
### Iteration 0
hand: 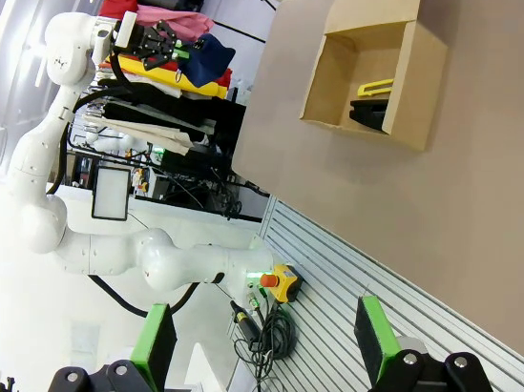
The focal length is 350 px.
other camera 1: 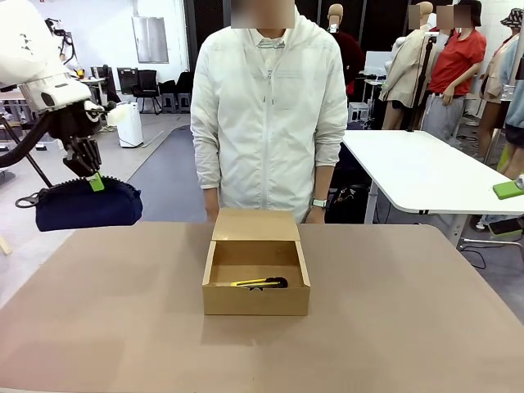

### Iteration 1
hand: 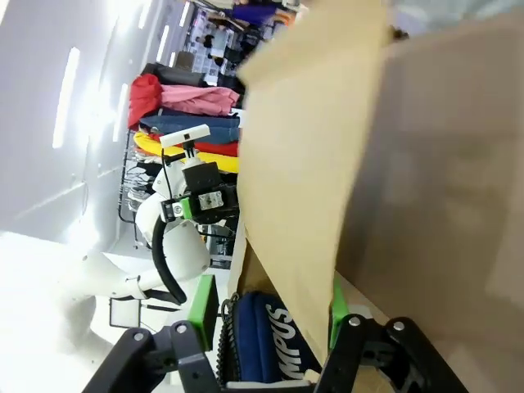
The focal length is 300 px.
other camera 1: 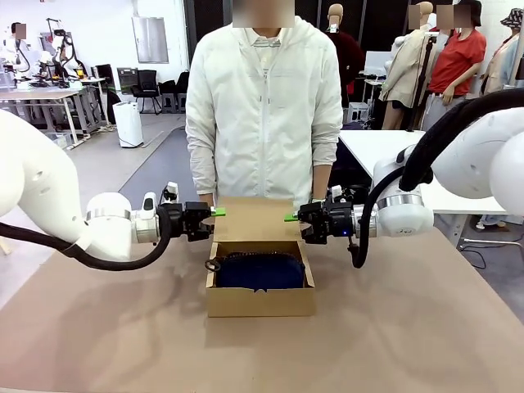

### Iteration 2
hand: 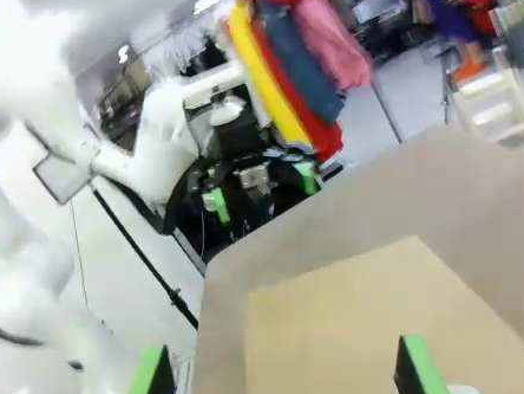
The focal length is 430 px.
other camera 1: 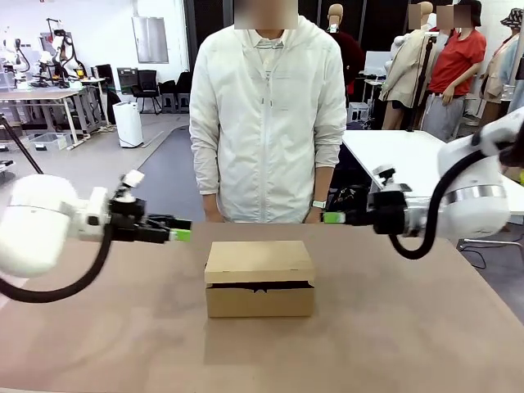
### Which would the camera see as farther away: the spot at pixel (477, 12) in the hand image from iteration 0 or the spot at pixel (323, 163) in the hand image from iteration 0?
The spot at pixel (323, 163) in the hand image from iteration 0.

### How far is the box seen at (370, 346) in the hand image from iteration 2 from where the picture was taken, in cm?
Roughly 31.4 cm.

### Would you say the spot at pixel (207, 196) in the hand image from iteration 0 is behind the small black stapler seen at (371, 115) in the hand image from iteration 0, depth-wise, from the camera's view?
Yes.

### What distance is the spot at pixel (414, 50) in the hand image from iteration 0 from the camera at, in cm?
Roughly 43.0 cm.

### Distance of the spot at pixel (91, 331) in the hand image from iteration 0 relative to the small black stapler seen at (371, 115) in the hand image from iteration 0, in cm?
Roughly 165.8 cm.

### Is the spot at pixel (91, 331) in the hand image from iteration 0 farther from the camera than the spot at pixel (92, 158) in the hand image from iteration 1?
No.

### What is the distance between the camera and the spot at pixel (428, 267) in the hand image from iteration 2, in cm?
Roughly 36.5 cm.

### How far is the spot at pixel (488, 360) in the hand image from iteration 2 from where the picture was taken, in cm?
Roughly 23.9 cm.

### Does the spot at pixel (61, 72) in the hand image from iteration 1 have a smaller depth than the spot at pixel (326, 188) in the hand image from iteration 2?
No.

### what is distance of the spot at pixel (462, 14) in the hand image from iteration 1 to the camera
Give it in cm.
Roughly 17.9 cm.

